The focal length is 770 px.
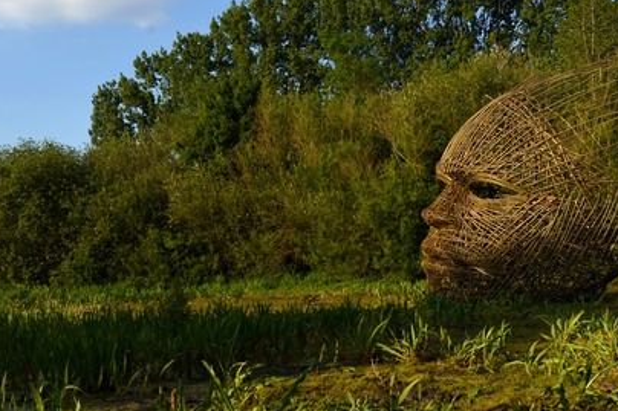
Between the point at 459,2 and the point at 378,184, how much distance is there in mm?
30310

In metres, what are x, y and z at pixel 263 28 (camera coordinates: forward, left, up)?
(45.50, 2.68, 10.44)

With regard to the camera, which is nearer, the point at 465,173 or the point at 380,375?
the point at 380,375

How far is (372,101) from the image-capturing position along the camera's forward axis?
22.2 m

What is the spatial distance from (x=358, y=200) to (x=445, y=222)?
6593 millimetres

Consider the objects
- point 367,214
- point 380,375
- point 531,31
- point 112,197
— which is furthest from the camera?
point 531,31

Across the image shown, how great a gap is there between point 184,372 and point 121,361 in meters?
0.40

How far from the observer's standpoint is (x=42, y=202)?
65.8ft

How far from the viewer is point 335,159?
1818cm

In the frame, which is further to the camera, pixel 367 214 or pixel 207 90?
pixel 207 90

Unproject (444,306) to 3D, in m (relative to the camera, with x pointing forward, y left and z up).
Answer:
(7.31, -1.27, -0.95)

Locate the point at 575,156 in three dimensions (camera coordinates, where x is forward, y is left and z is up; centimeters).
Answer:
(811, -274, 50)

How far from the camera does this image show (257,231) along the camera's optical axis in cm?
1856

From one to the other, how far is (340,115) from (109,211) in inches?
271

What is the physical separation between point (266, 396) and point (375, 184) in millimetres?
11927

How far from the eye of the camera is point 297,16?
148 ft

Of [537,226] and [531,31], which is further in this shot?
[531,31]

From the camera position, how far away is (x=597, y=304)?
780cm

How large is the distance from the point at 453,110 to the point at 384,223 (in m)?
5.38

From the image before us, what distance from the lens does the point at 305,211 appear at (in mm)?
17291

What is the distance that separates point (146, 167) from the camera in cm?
2428

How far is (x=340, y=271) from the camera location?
15863 millimetres

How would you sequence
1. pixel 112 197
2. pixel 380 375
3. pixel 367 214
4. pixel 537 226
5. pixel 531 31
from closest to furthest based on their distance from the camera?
pixel 380 375, pixel 537 226, pixel 367 214, pixel 112 197, pixel 531 31
